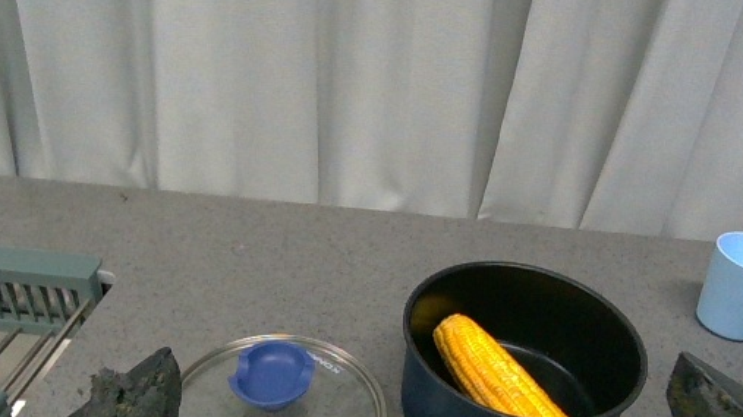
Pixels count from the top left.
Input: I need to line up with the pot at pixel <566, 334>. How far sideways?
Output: 15.5 cm right.
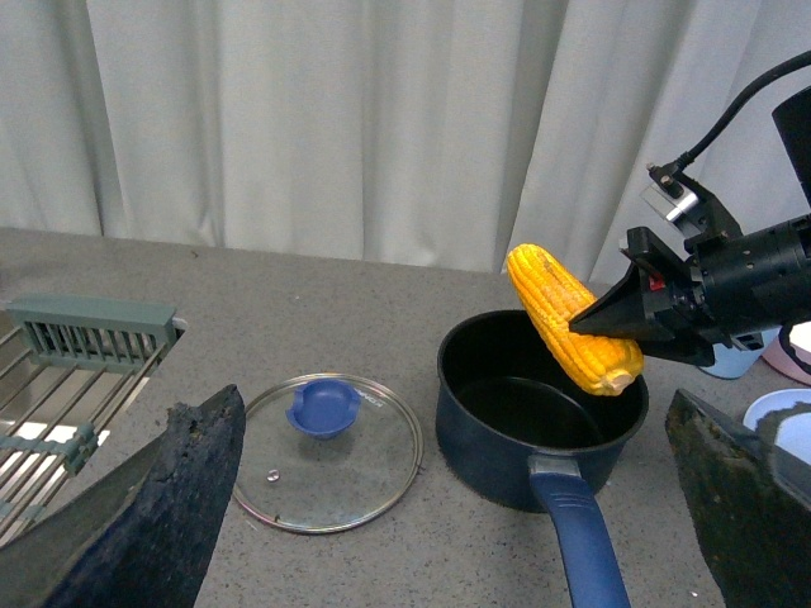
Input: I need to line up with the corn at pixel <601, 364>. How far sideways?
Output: 12.0 cm right.
